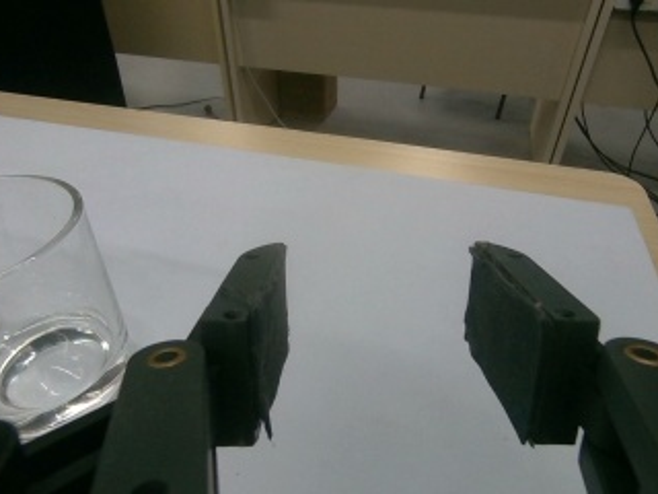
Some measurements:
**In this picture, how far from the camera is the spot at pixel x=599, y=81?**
Close to 134 cm.

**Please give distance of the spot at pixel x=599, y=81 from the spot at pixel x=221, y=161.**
Somewhere around 140 cm.

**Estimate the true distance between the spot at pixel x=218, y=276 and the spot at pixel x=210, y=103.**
approx 222 cm

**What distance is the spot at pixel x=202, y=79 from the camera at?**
Its depth is about 256 cm.

